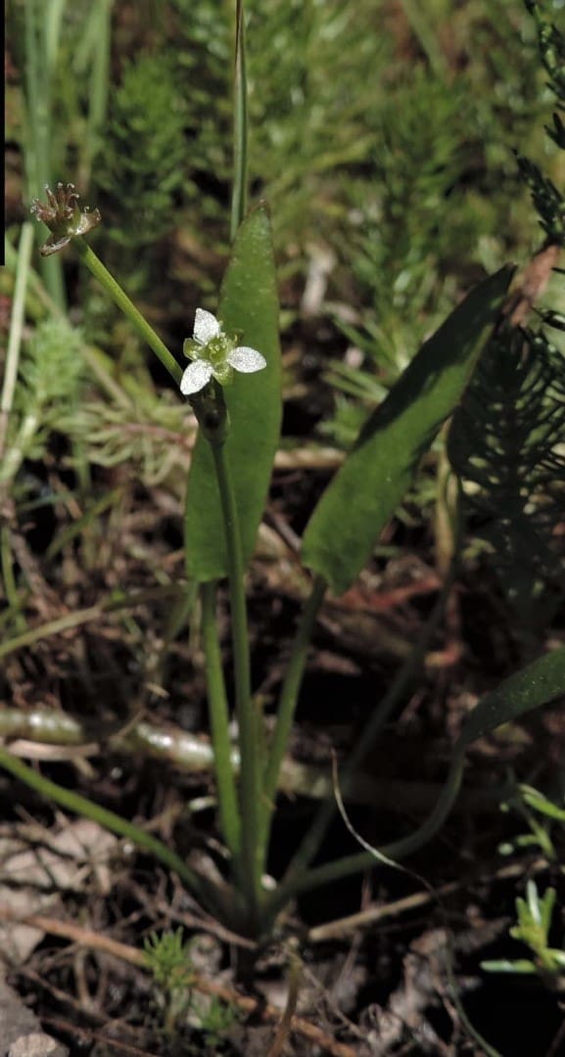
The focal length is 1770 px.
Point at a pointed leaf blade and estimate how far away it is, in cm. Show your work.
Position in the image: (398, 438)
Edges: (318, 572), (506, 267)
Span in pixels = sqrt((506 - 318)^2 + (572 - 267)^2) = 358 px
Real span ≈ 4.4 cm
Depth = focal length * real span / span in pixels = 1770 * 4.4 / 358 = 21.8 cm
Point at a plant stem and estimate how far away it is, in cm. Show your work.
Position in the image: (240, 694)
Edges: (219, 444), (253, 926)
Span in pixels = sqrt((253 - 219)^2 + (926 - 444)^2) = 483 px
Real span ≈ 6.1 cm
Depth = focal length * real span / span in pixels = 1770 * 6.1 / 483 = 22.4 cm
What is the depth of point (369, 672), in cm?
27.7
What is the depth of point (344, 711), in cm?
27.5
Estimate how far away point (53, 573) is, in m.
0.281
